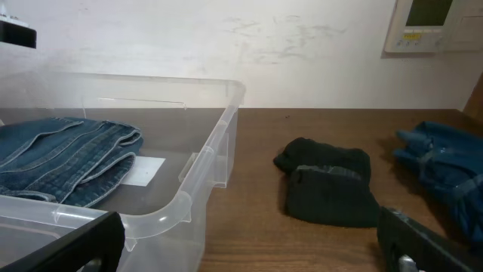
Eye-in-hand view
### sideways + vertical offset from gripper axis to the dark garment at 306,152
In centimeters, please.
Right by 10.4 centimeters, then down by 11.5 centimeters

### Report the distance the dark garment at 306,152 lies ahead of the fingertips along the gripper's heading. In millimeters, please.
271 millimeters

